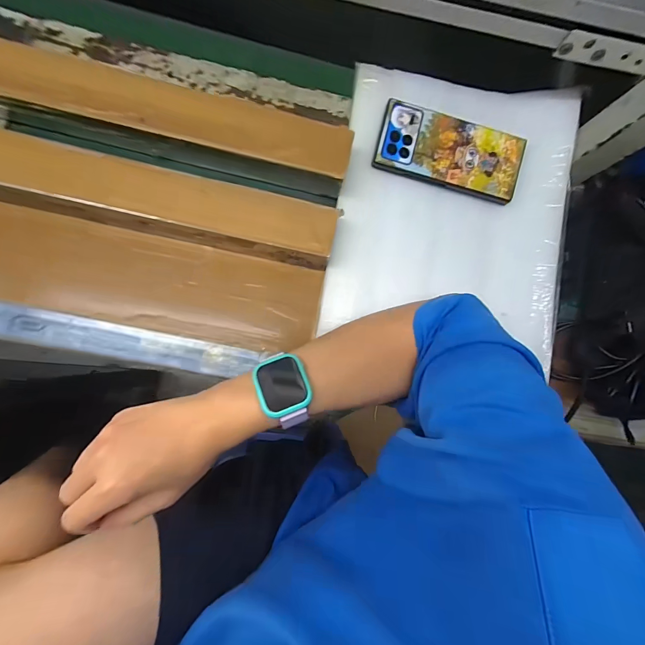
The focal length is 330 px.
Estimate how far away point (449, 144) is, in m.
0.358
